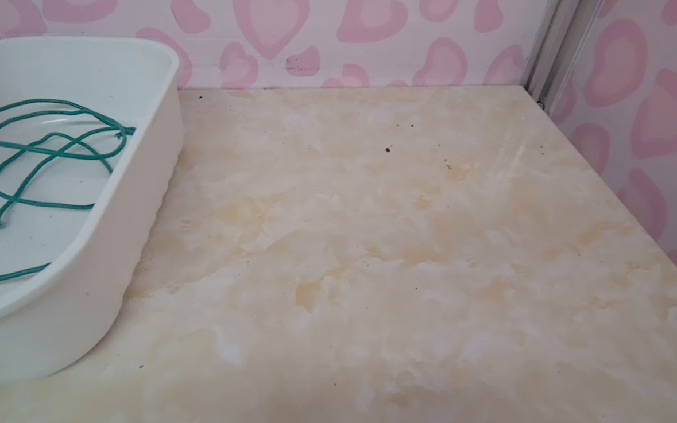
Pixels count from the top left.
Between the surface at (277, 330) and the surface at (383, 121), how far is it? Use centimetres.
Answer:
22.4 cm
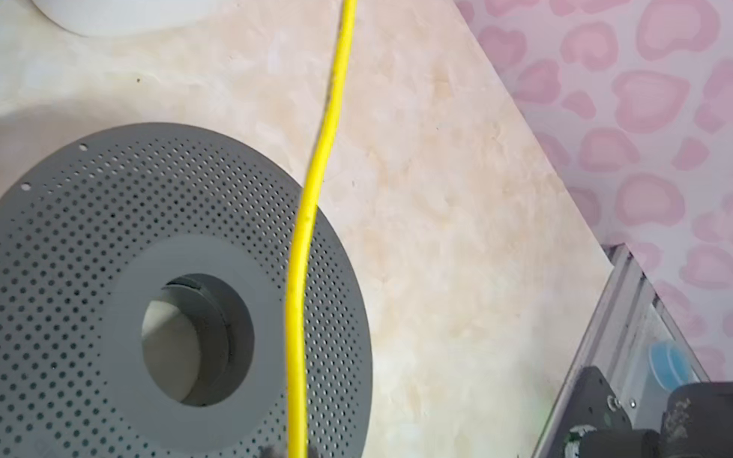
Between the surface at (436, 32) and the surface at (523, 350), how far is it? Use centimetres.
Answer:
32.6 cm
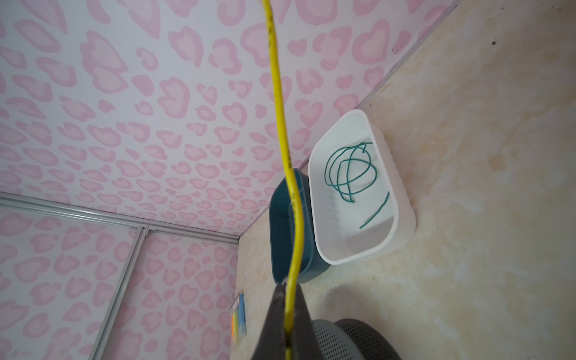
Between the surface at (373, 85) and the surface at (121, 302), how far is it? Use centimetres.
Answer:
99.5 cm
